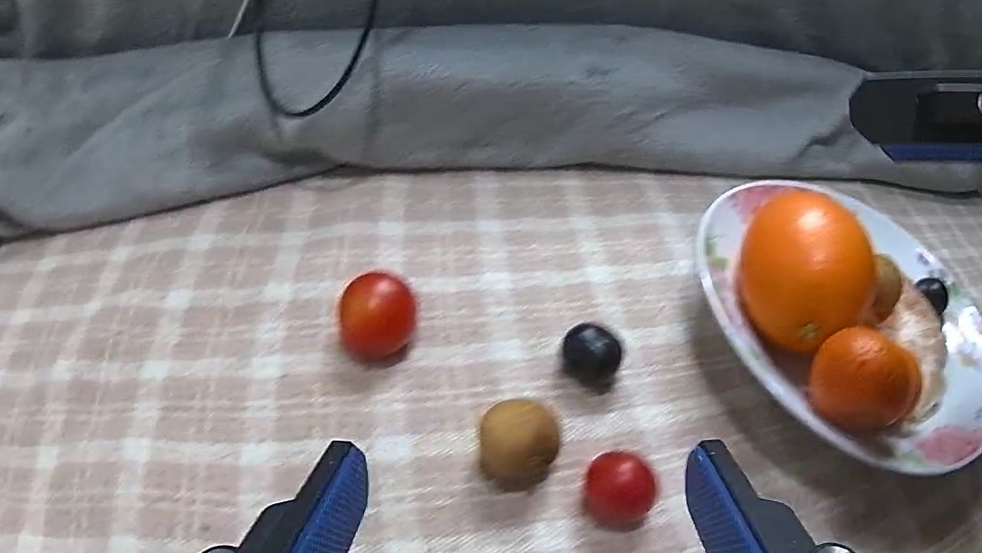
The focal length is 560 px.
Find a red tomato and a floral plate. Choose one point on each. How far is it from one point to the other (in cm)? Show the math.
Red tomato: at (380, 304), depth ≈ 20.0 cm
Floral plate: at (957, 427), depth ≈ 18.9 cm
Offset across the image ≈ 25.2 cm
Depth offset = 20.0 − 18.9 = 1.1 cm
Total distance = √(offset across the image² + depth offset²) = √(25.2² + 1.1²) = 25.2 cm
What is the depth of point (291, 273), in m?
0.234
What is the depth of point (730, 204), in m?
0.261
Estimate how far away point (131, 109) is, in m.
0.234
